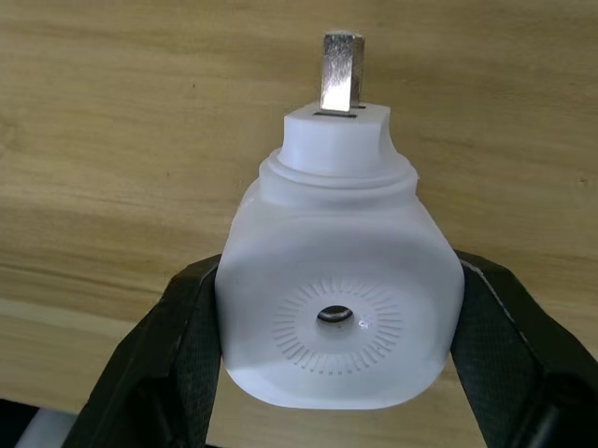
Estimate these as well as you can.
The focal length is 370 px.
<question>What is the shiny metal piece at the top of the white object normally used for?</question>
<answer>It is normally inserted into an electrical socket to draw power.</answer>
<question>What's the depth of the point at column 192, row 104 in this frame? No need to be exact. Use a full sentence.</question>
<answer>In this image, the depth of the point at column 192, row 104 is roughly 12 cm.</answer>
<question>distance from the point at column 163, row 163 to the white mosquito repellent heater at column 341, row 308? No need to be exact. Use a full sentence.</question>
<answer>The vector from the point at column 163, row 163 to the white mosquito repellent heater at column 341, row 308 has a length of 8 cm.</answer>
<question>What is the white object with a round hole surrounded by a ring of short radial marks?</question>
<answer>A plug-in mosquito repellent heater</answer>
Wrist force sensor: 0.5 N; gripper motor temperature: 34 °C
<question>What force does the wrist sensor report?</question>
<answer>The wrist force sensor reports 0.5 N.</answer>
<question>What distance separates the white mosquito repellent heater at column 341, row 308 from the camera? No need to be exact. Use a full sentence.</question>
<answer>In this image, the depth of the white mosquito repellent heater at column 341, row 308 is roughly 9 cm.</answer>
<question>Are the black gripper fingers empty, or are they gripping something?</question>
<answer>Gripping something</answer>
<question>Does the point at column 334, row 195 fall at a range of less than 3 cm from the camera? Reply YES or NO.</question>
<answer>NO</answer>
